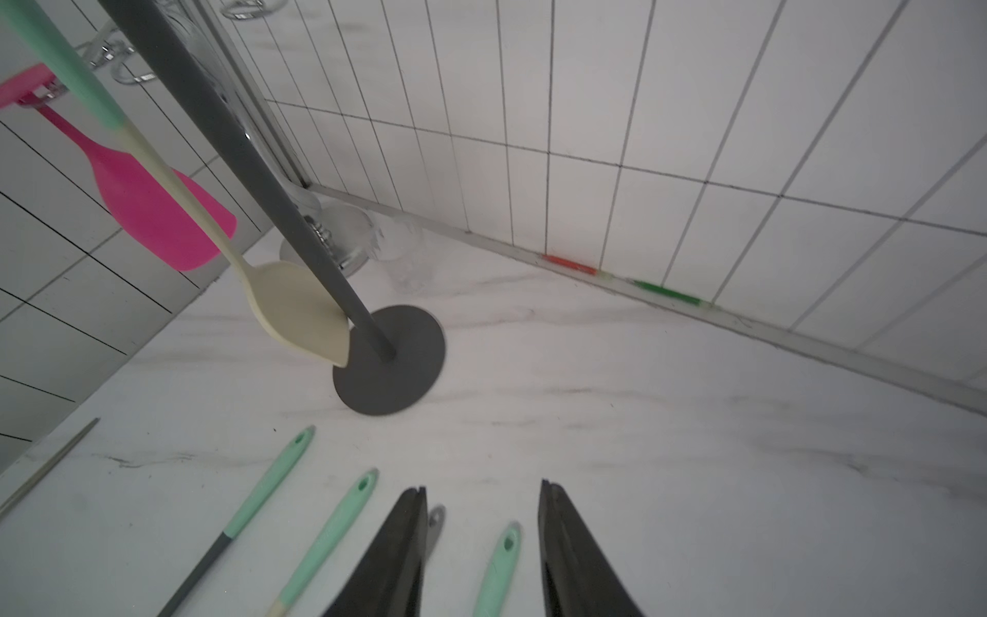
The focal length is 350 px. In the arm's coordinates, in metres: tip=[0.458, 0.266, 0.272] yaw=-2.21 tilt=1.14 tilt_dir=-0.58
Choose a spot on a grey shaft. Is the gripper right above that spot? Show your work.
Grey shaft: pixel (200, 99)
Spot straight below the gripper: (516, 572)
Gap right in the image ≈ -0.148 m
Gap up in the image ≈ 0.175 m
Image right, in the arm's axes = (cos(yaw), sin(yaw)) = (cos(-2.21), sin(-2.21)) = (-0.597, -0.803)
Image up, in the arm's axes = (-sin(yaw), cos(yaw)) = (0.803, -0.597)
Move = gap right × image right + gap up × image up = -0.148 × (-0.597, -0.803) + 0.175 × (0.803, -0.597) = (0.229, 0.014) m
Goal = tip + move = (0.458, 0.266) + (0.229, 0.014) = (0.687, 0.280) m
Distance to move = √(0.229² + 0.014²) = 0.229 m
Lined up (within 0.02 m)? 0.229 ≥ 0.02, so no
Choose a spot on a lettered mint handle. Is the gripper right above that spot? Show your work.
Lettered mint handle: pixel (293, 451)
Spot straight below the gripper: (516, 572)
Gap right in the image ≈ -0.232 m
Gap up in the image ≈ 0.098 m
Image right, in the arm's axes = (cos(yaw), sin(yaw)) = (cos(-2.21), sin(-2.21)) = (-0.597, -0.803)
Image up, in the arm's axes = (-sin(yaw), cos(yaw)) = (0.803, -0.597)
Move = gap right × image right + gap up × image up = -0.232 × (-0.597, -0.803) + 0.098 × (0.803, -0.597) = (0.217, 0.128) m
Goal = tip + move = (0.458, 0.266) + (0.217, 0.128) = (0.675, 0.394) m
Distance to move = √(0.217² + 0.128²) = 0.252 m
Lined up (within 0.02 m)? 0.252 ≥ 0.02, so no
